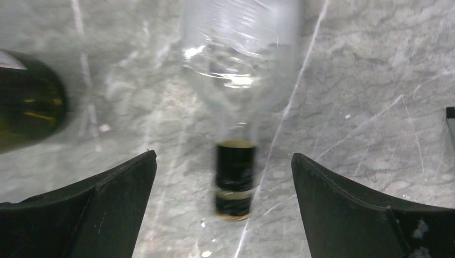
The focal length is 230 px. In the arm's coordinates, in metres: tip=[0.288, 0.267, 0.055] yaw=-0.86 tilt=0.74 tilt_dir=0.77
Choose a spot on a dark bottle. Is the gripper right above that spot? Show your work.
Dark bottle: pixel (34, 101)
Going straight down, the gripper lands at: (225, 151)
Offset right in the image ≈ -0.127 m
Offset up in the image ≈ 0.036 m
Image right, in the arm's axes = (cos(yaw), sin(yaw)) = (cos(-0.86), sin(-0.86)) = (0.652, -0.758)
Image up, in the arm's axes = (-sin(yaw), cos(yaw)) = (0.758, 0.652)
Move = offset right · image right + offset up · image up = -0.127 · (0.652, -0.758) + 0.036 · (0.758, 0.652) = (-0.056, 0.120) m
Goal = tip + move = (0.288, 0.267) + (-0.056, 0.120) = (0.232, 0.387) m
Distance to move = √((-0.056)² + 0.120²) = 0.132 m
Lined up (within 0.02 m)? 0.132 ≥ 0.02, so no
